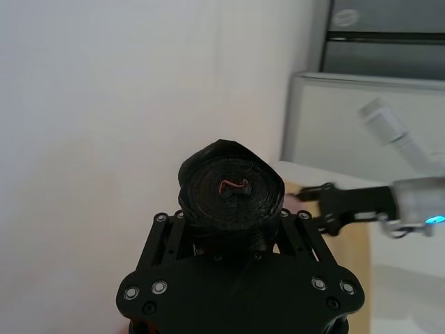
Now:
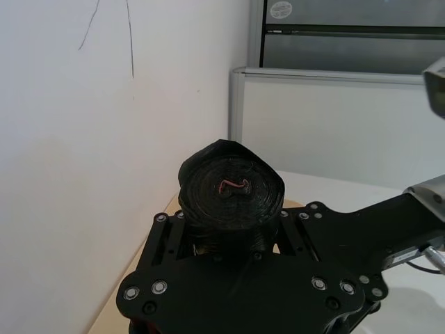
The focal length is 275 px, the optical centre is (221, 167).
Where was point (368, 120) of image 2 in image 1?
[431, 128]
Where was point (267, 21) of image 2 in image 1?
[330, 29]
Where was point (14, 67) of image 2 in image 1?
[148, 63]
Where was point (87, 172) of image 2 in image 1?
[177, 148]
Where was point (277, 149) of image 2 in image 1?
[332, 152]
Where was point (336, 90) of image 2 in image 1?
[398, 97]
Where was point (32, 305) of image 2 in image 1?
[133, 243]
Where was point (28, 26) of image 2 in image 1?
[159, 34]
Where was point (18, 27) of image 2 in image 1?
[154, 35]
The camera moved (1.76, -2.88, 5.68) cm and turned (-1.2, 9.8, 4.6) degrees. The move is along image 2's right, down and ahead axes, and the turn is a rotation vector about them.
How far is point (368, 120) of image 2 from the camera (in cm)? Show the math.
In image 1: (431, 128)
Lens distortion: small
Without the rotation = (431, 128) rotated by (1.2, -9.8, -4.6) degrees = (362, 113)
Shift in y = 113 − 120 = -7 px, too small to triangulate
Estimated depth ≈ 69.2 cm
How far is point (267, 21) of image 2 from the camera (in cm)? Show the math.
In image 1: (330, 29)
Lens distortion: small
Without the rotation = (330, 29) rotated by (1.2, -9.8, -4.6) degrees = (268, 22)
Shift in x = 268 − 267 = 1 px, too small to triangulate
Estimated depth ≈ 94.0 cm
